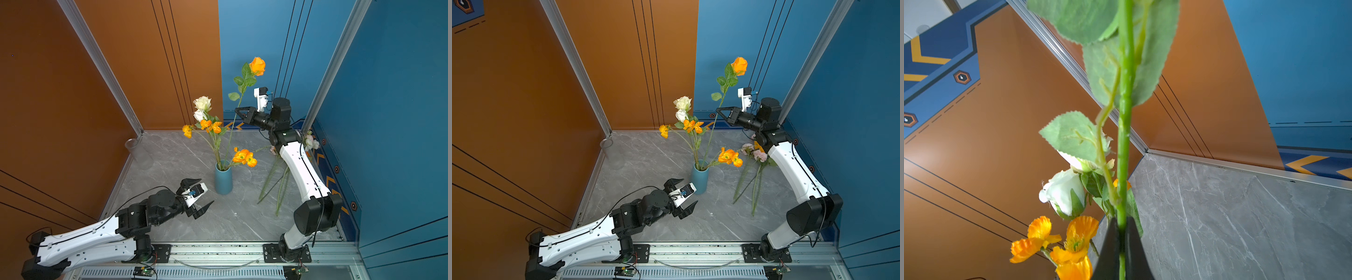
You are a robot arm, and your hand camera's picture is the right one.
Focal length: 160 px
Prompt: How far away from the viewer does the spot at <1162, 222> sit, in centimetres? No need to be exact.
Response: 56

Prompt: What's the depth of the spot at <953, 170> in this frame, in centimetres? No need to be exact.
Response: 56

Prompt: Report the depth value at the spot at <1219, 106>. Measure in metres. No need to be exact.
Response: 0.43

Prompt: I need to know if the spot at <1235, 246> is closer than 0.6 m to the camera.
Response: Yes.

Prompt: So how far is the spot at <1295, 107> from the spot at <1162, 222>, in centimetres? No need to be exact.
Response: 47

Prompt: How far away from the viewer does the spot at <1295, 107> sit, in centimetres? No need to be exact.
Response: 32

